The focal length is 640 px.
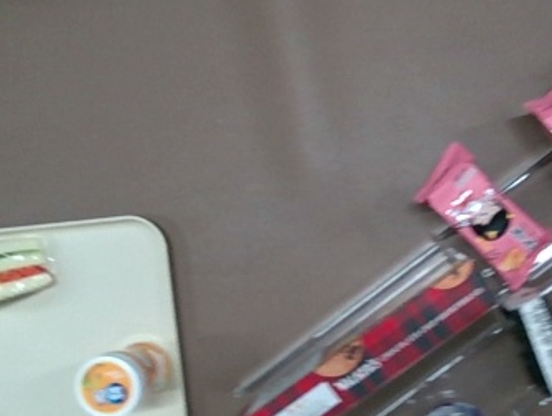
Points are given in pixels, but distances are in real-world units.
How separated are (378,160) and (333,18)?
13.6cm

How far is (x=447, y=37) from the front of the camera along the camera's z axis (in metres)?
0.584

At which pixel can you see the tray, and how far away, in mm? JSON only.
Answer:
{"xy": [40, 380], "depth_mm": 637}

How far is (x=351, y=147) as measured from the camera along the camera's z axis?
59.6cm

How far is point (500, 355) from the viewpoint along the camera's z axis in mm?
542

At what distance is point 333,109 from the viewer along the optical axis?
601 millimetres

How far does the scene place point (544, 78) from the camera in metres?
0.567

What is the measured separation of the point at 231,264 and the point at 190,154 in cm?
11.0

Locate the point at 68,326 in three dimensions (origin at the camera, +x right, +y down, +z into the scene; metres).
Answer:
(-0.196, 0.114, 0.634)

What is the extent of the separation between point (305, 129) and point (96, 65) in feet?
0.672

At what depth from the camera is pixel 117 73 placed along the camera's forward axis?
2.091 feet

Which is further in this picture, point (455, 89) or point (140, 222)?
point (140, 222)

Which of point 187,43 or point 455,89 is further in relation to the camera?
point 187,43

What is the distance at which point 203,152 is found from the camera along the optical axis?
2.036 ft

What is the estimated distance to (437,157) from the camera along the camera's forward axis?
0.581 m

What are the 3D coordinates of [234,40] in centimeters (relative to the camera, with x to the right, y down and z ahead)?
(-3.5, -15.3, 61.9)

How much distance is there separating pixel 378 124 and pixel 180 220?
0.206 m
